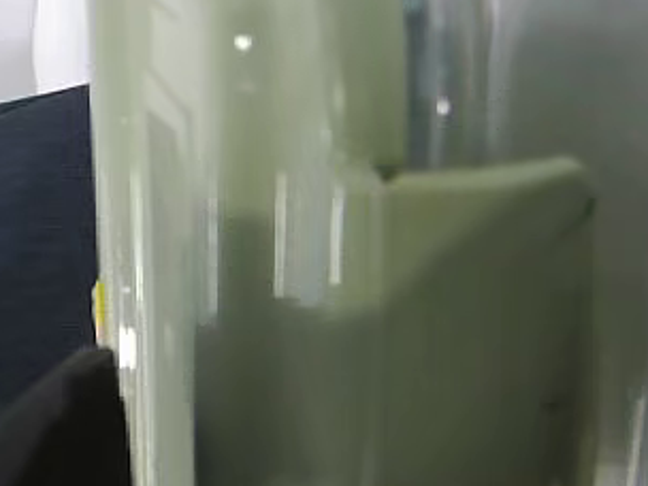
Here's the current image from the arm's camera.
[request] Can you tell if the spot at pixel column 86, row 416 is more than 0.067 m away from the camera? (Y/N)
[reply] Y.
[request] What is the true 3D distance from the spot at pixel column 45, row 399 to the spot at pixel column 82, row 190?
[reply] 0.361 m.
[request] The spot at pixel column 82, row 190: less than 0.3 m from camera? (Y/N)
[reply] N.
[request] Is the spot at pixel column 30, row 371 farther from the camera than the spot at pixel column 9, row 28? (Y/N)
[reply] N.
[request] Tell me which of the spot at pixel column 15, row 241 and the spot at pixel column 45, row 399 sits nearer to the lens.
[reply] The spot at pixel column 45, row 399.
